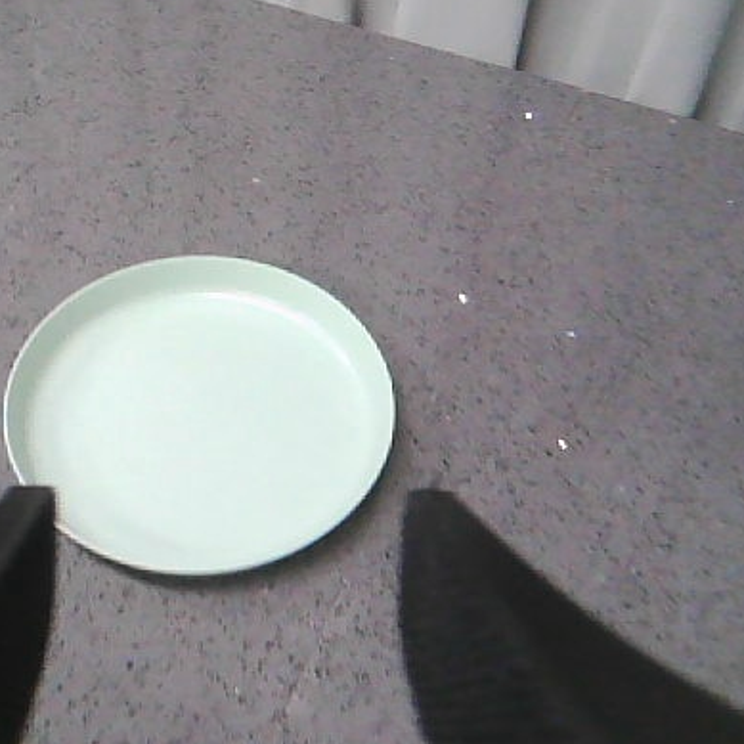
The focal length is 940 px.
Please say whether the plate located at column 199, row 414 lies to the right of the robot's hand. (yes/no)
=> No.
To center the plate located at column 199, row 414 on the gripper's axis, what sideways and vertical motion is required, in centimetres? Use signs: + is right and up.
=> (-1.3, -14.1)
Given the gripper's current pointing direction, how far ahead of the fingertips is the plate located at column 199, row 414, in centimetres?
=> 31.3
